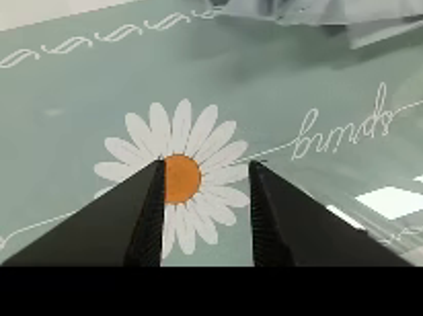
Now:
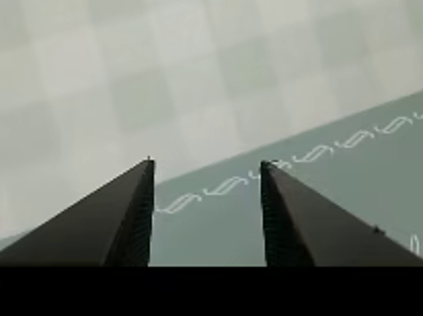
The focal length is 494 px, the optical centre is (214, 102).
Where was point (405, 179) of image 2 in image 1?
[380, 26]
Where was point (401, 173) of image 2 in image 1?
[377, 20]
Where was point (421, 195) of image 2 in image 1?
[392, 44]
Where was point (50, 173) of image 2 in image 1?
out of view
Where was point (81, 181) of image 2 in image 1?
out of view
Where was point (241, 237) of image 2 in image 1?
[222, 61]
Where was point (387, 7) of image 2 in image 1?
out of view
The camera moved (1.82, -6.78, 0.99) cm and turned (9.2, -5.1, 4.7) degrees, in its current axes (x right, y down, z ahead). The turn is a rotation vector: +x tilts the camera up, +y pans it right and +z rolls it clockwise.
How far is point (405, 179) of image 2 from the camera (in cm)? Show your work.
In image 1: (380, 26)
Lens distortion: small
Corrected for the turn = (380, 26) rotated by (-9.2, 5.1, -4.7) degrees = (424, 89)
Disparity in y = 89 - 179 = -90 px
Pixels from centre = 89 - 102 = -13 px
Depth = (focal length * move down - pixels from centre * move ahead) / disparity = (494 * (-6.78) - (-13) * 0.99) / (-90) = (-3349.32 - (-12.87)) / (-90) = -3336.45 / (-90) = 37.1 cm
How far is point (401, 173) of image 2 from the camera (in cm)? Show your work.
In image 1: (377, 20)
Lens distortion: small
Corrected for the turn = (377, 20) rotated by (-9.2, 5.1, -4.7) degrees = (420, 84)
Disparity in y = 84 - 173 = -89 px
Pixels from centre = 84 - 102 = -18 px
Depth = (focal length * move down - pixels from centre * move ahead) / disparity = (494 * (-6.78) - (-18) * 0.99) / (-89) = (-3349.32 - (-17.82)) / (-89) = -3331.5 / (-89) = 37.4 cm
